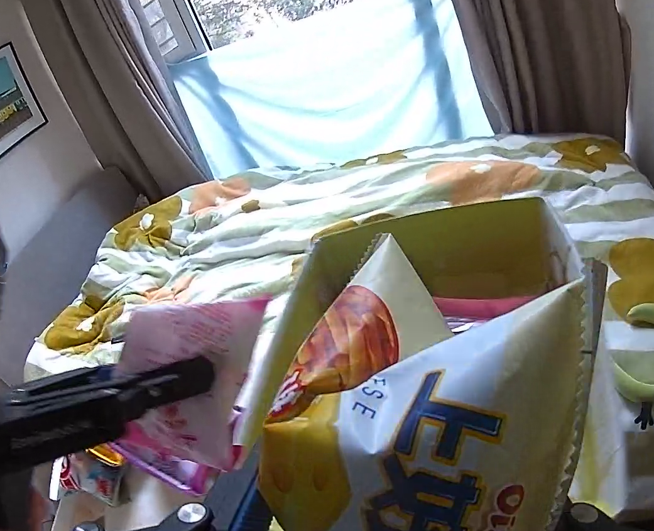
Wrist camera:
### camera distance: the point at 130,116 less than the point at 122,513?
nope

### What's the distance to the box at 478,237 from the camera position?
~38.3 centimetres

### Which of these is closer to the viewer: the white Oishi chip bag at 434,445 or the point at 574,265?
the white Oishi chip bag at 434,445

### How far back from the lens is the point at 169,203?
~144.2 centimetres

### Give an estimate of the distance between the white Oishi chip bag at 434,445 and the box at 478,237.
~35.6 centimetres

